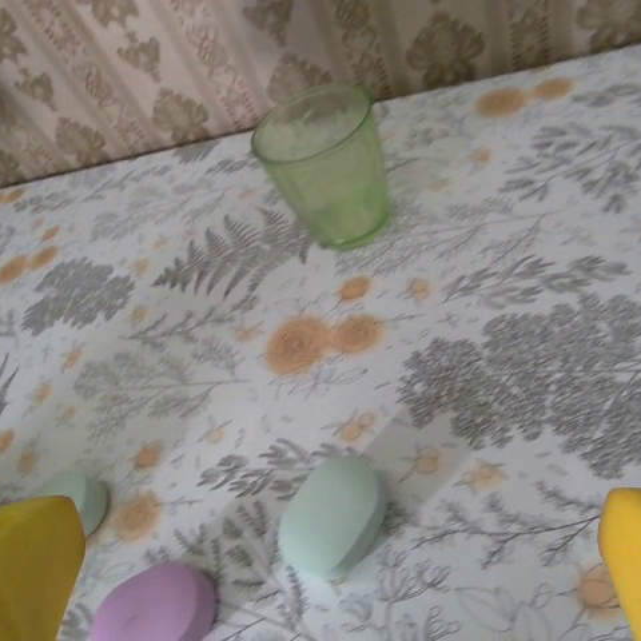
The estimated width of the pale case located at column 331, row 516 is 4.4 cm.
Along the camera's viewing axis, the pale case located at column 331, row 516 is 24.6 cm out.
